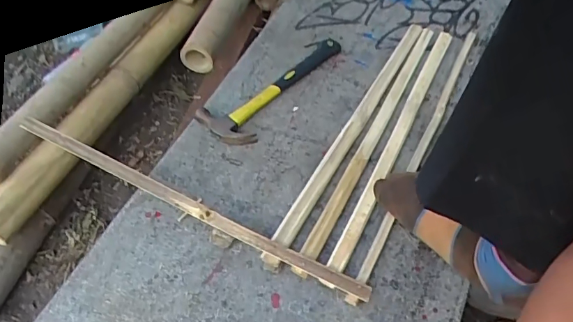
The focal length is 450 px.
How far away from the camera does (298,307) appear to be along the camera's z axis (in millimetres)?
536

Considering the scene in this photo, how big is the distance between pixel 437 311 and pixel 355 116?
29.6 centimetres

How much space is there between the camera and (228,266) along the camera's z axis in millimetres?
563

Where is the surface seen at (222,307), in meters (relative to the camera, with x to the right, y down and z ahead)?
(-0.077, 0.176, 0.536)

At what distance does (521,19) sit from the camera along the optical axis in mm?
338

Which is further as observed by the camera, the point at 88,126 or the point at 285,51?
the point at 88,126

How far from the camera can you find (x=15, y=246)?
79.7 centimetres

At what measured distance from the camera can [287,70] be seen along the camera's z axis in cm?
75.0

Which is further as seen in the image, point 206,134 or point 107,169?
point 206,134

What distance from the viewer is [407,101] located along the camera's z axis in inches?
27.75

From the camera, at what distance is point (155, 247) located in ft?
1.892

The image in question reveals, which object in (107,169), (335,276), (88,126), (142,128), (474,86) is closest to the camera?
(474,86)

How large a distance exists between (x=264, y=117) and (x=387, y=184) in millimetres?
219

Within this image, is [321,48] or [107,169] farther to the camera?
[321,48]

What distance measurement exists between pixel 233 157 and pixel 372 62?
0.301 m

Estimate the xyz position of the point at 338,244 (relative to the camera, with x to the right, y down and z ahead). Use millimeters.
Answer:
(65, 106, 563)

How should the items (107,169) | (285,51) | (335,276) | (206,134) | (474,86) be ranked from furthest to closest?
(285,51)
(206,134)
(107,169)
(335,276)
(474,86)

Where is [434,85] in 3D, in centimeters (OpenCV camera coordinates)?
(23.7, -12.1, 71.7)

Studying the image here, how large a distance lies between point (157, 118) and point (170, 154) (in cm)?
40.2

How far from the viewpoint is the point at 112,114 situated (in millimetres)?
882

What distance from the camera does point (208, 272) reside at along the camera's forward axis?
55.9cm

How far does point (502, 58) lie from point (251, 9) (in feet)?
3.099

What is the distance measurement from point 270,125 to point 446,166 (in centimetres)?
31.6
